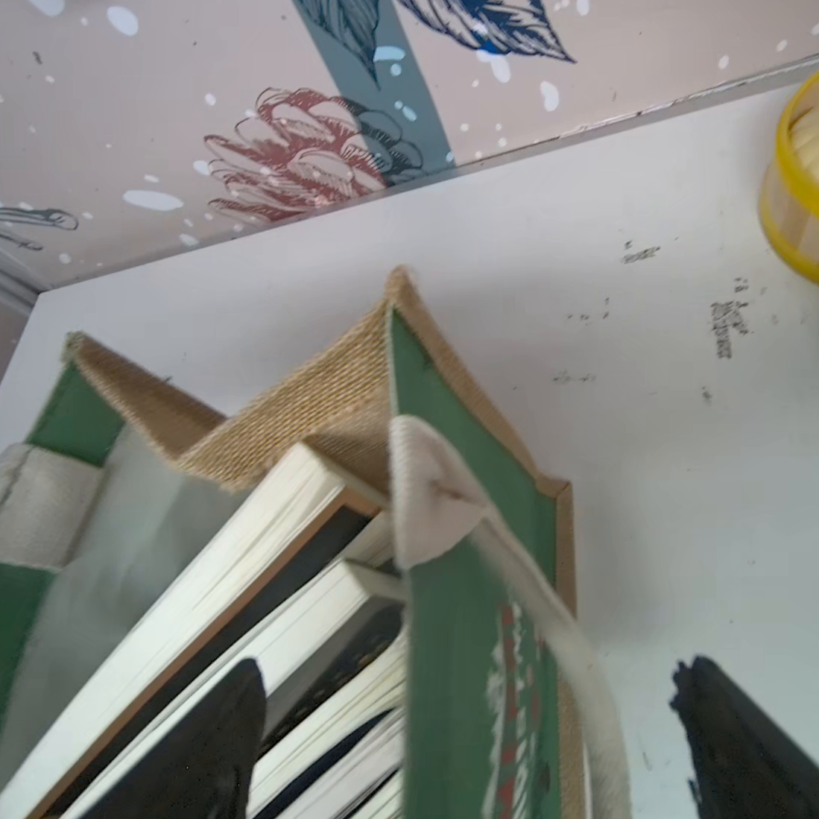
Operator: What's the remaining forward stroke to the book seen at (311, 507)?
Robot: About 0.074 metres.
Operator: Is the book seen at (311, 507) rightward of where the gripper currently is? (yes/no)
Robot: no
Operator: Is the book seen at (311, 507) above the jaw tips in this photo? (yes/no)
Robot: Yes.
